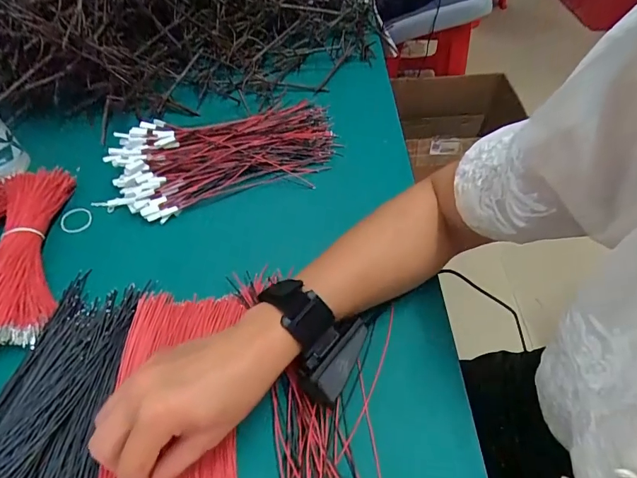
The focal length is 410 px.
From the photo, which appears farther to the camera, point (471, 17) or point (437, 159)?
point (471, 17)

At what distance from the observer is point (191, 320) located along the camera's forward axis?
15.04 inches

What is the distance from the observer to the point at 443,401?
353 mm

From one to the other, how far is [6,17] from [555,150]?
599 millimetres

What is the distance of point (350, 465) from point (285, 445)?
5.1 cm

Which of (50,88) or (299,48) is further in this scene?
(299,48)

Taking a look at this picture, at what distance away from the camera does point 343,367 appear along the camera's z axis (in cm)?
32.7

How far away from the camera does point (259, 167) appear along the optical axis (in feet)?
1.633

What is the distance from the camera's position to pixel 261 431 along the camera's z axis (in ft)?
1.069

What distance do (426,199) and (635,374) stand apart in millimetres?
191

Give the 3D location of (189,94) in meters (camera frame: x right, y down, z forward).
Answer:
(-0.185, -0.206, 0.591)

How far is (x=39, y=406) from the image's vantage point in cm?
32.8

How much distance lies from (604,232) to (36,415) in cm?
42.9

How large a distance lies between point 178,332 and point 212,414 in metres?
0.130

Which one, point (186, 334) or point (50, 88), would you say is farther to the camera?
point (50, 88)

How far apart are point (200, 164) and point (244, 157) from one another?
0.169 feet

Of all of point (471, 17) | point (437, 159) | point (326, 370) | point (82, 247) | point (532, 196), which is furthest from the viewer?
point (471, 17)

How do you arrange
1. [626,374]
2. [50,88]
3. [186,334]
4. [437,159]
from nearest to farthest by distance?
[626,374]
[186,334]
[50,88]
[437,159]

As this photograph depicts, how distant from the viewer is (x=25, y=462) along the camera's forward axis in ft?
0.995

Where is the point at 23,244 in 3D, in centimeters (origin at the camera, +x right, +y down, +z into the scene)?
(-29.6, 0.5, 41.7)

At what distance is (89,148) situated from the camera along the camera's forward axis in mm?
616

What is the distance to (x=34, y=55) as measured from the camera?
514 mm

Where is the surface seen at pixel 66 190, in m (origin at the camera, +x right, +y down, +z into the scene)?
(-0.297, -0.057, 0.490)
